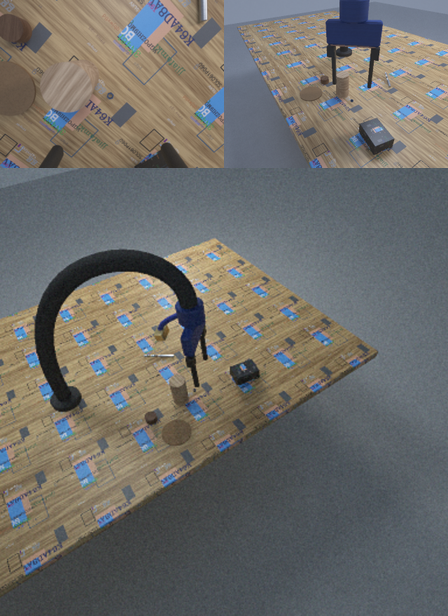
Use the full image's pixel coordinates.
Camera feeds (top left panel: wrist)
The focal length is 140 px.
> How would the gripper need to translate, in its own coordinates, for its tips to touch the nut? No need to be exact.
left 0.00 m; up 0.03 m; forward 0.09 m
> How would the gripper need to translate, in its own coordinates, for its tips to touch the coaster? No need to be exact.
left 0.15 m; up 0.04 m; forward 0.09 m
